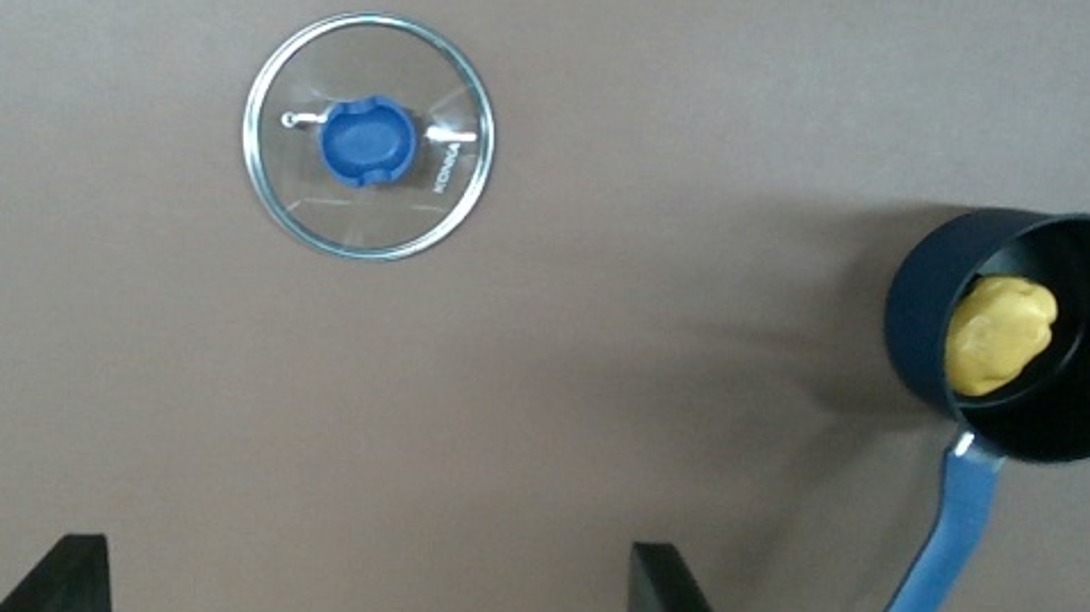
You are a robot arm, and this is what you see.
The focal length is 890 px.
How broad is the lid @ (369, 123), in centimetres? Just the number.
17.4

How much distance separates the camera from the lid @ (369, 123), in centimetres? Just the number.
56.8

